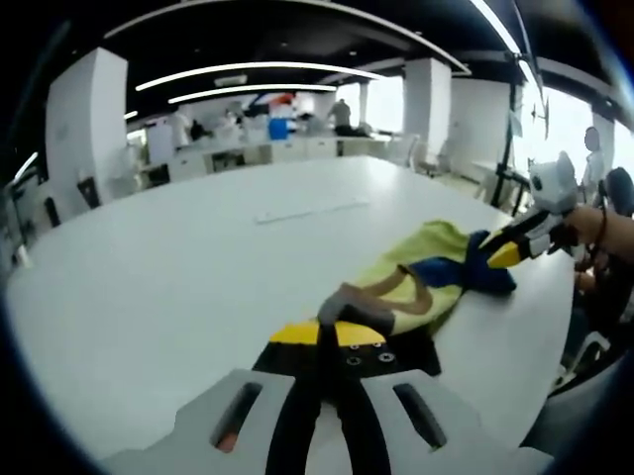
Give me the range from the camera to the garment at (416, 282). Around 250 mm.
What's the z-distance of pixel (406, 293) from the camera? Looks like 236 mm.
How much distance separates the camera from pixel (184, 380)? It's roughly 141 mm from the lens.
Please tell me the depth of the white table at (178, 267) as seen from the camera. That's 300 mm.
Between pixel (342, 123) and pixel (338, 213), which is further from where the shot was taken? Pixel (342, 123) is the farther one.
From this vantage point, how far off is pixel (154, 223)? About 445 mm.
Not the pixel distance, the real one: how far is pixel (342, 123) from the garment at (416, 282)? I'd say 4883 mm.
